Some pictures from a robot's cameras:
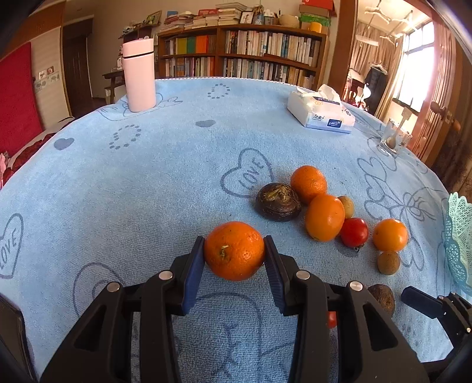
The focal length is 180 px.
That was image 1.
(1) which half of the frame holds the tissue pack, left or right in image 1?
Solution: right
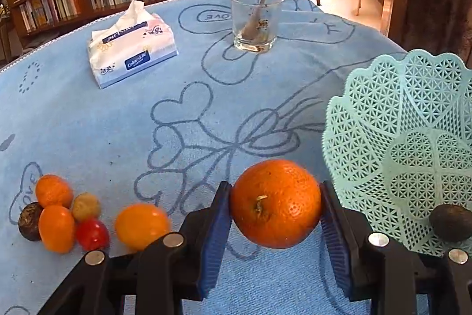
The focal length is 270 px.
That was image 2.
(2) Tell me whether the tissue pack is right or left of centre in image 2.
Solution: left
